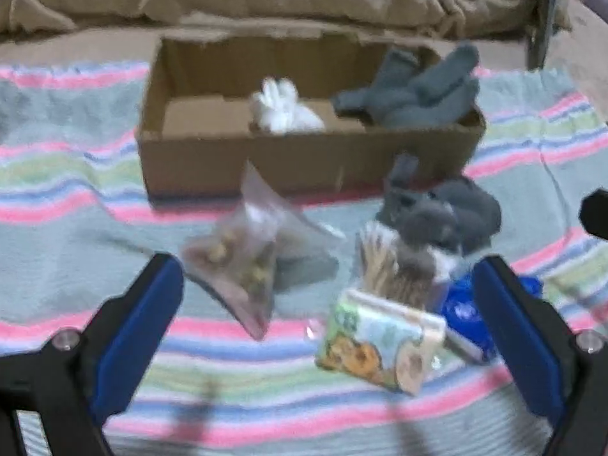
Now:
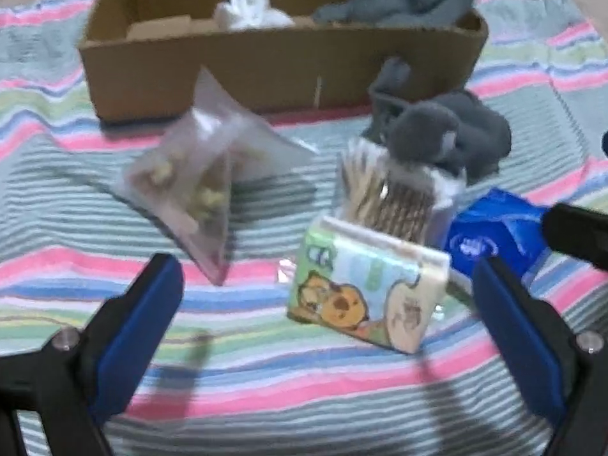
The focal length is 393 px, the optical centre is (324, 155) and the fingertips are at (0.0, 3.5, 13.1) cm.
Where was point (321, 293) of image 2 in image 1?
[346, 348]
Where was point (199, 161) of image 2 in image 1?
[252, 247]
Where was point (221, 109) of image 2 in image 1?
[267, 204]
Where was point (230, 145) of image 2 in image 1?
[276, 234]
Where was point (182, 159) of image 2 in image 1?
[237, 244]
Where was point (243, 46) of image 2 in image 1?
[282, 147]
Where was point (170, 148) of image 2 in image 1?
[224, 233]
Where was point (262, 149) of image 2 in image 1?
[300, 236]
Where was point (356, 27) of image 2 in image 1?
[375, 132]
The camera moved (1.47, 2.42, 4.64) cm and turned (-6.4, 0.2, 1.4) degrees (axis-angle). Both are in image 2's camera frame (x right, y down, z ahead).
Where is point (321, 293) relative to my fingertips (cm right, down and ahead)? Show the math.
Match in image 1: (346, 348)
Lens distortion: too large to triangulate
Depth by eye ~ 15.9 cm
Right of the camera ~ -0.1 cm
Down from the camera ~ 5.8 cm
Offset = (right, down, depth) - fingertips = (-0.1, 5.8, 15.9) - (0.0, 3.5, 13.1) = (-0.1, 2.3, 2.8) cm
Between the fingers? no
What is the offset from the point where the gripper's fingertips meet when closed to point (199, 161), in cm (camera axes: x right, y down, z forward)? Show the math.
Match in image 1: (252, 247)
Lens distortion: small
Corrected for the turn = (252, 247) rotated by (6.4, -0.2, -1.4) degrees = (254, 203)
Disparity in x = 254 - 199 = 55 px
Pixels from centre = 254 - 324 = -70 px
Depth = (focal length * move right - pixels from centre * move ahead) / disparity = (393 * 1.47 - (-70) * 4.64) / 55 = (577.71 - (-324.8)) / 55 = 902.51 / 55 = 16.4 cm
Right of the camera ~ -5.4 cm
Down from the camera ~ 0.3 cm
Offset = (right, down, depth) - fingertips = (-5.4, 0.3, 16.4) - (0.0, 3.5, 13.1) = (-5.4, -3.2, 3.3) cm
Between the fingers? no
